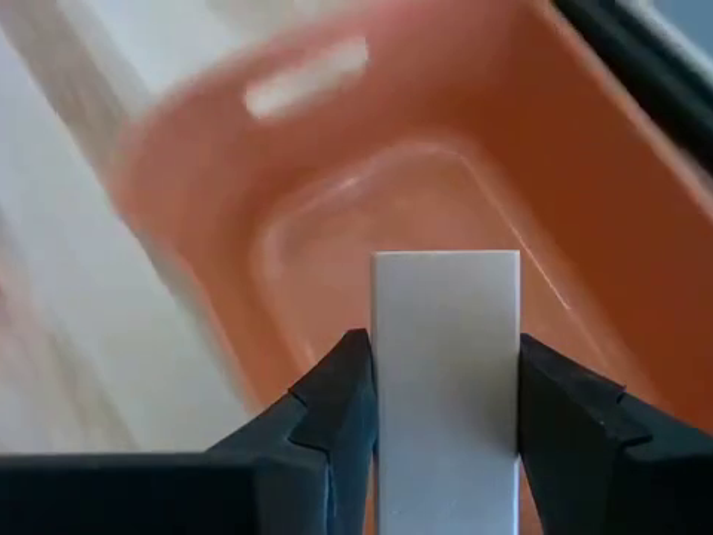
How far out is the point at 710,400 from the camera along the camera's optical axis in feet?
0.53

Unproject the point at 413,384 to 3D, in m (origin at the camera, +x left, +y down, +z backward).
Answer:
(-0.011, 0.022, -0.089)

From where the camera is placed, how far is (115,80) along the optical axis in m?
0.26

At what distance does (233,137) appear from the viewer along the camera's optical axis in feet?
0.55

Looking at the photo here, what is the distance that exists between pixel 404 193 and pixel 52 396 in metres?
0.17

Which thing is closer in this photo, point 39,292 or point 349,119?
point 349,119

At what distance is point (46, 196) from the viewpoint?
240 millimetres

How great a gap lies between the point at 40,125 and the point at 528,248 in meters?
0.25

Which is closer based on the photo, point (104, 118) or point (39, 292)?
point (39, 292)

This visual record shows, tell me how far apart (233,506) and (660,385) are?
193mm

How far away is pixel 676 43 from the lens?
0.672 ft

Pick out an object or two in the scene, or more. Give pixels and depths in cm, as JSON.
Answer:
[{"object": "orange tray", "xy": [627, 253], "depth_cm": 17.0}, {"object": "pale tan block", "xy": [446, 342], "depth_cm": 8.8}]

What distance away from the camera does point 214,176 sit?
6.86 inches

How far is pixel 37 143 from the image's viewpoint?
25.0 cm

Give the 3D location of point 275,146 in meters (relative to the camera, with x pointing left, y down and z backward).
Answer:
(0.030, -0.045, -0.182)

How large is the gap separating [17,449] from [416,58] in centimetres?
22.4

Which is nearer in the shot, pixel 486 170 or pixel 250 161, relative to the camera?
pixel 250 161

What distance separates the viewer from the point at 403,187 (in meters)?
0.22
